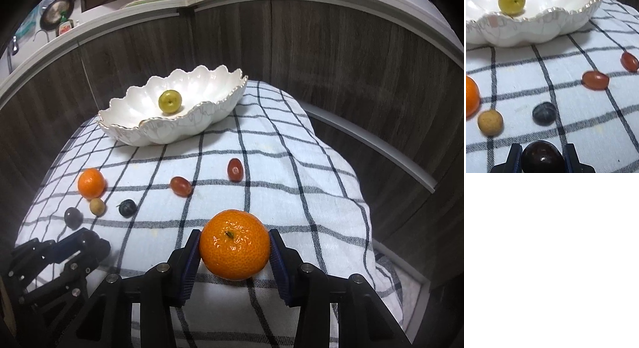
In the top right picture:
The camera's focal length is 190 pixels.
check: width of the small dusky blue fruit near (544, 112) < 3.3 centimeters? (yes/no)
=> Yes.
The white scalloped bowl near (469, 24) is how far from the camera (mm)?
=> Around 195 millimeters.
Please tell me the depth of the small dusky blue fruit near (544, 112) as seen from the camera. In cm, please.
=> Around 16.8 centimeters.
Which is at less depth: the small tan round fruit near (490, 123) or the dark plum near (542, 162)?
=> The dark plum.
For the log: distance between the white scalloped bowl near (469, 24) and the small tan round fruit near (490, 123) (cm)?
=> Around 11.7 centimeters.
